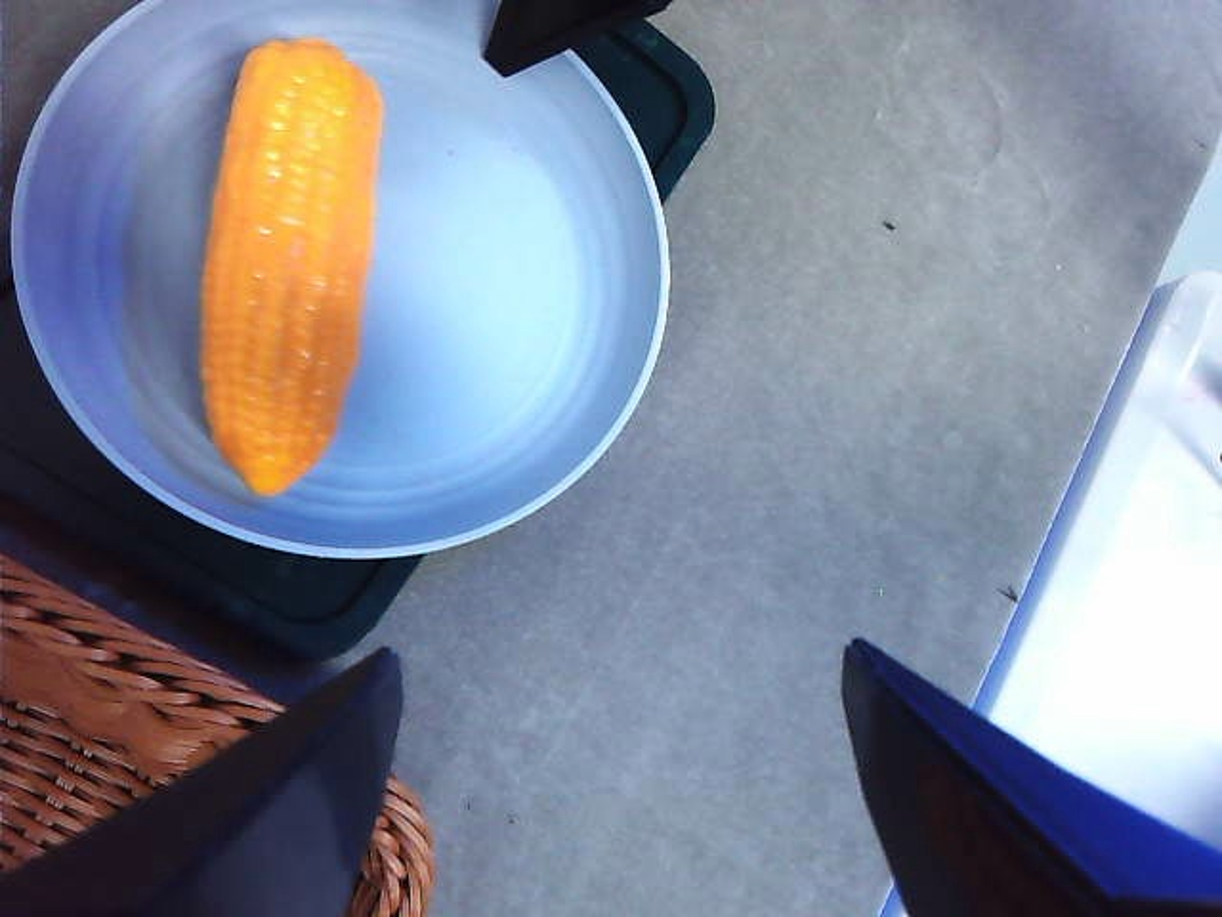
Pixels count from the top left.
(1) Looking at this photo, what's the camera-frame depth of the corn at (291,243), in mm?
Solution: Close to 268 millimetres.
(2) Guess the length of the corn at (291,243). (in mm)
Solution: Best guess, 148 millimetres.
